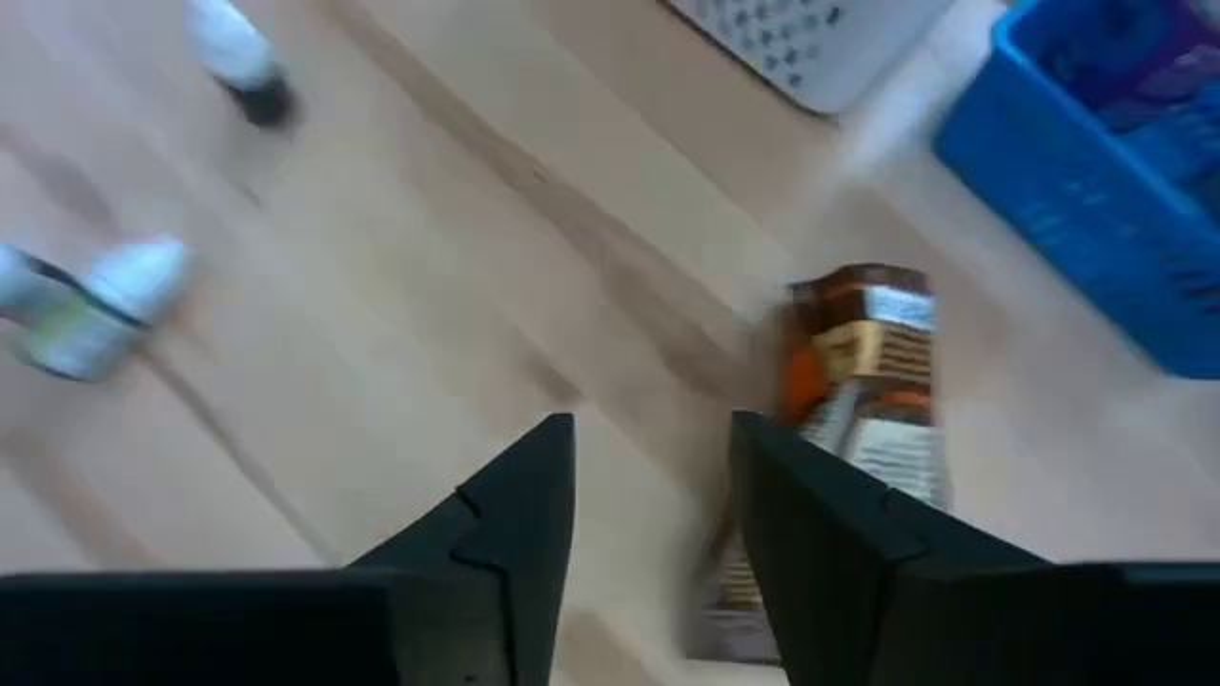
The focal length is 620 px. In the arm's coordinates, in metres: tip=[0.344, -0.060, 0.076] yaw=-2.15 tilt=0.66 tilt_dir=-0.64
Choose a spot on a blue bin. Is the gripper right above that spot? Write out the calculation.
Blue bin: at (1125, 235)
Where the gripper would land: (626, 481)
Offset right in the picture ≈ 0.161 m
Offset up in the picture ≈ 0.077 m
Picture right, in the arm's axes = (cos(yaw), sin(yaw)) = (cos(-2.15), sin(-2.15)) = (-0.547, -0.837)
Picture up, in the arm's axes = (-sin(yaw), cos(yaw)) = (0.837, -0.547)
Move = offset right · picture right + offset up · picture up = 0.161 · (-0.547, -0.837) + 0.077 · (0.837, -0.547) = (-0.024, -0.177) m
New position = tip + move = (0.344, -0.060) + (-0.024, -0.177) = (0.320, -0.237) m
Length of the move = √((-0.024)² + (-0.177)²) = 0.179 m
Lined up (within 0.02 m)? 0.179 ≥ 0.02, so no
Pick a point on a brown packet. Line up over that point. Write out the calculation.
Brown packet: at (858, 317)
Where the gripper would land: (626, 481)
Offset right in the picture ≈ 0.062 m
Offset up in the picture ≈ 0.042 m
Picture right, in the arm's axes = (cos(yaw), sin(yaw)) = (cos(-2.15), sin(-2.15)) = (-0.547, -0.837)
Picture up, in the arm's axes = (-sin(yaw), cos(yaw)) = (0.837, -0.547)
Move = offset right · picture right + offset up · picture up = 0.062 · (-0.547, -0.837) + 0.042 · (0.837, -0.547) = (0.001, -0.075) m
New position = tip + move = (0.344, -0.060) + (0.001, -0.075) = (0.345, -0.135) m
Length of the move = √(0.001² + (-0.075)²) = 0.075 m
Lined up to begin with (within 0.02 m)? 0.075 ≥ 0.02, so no
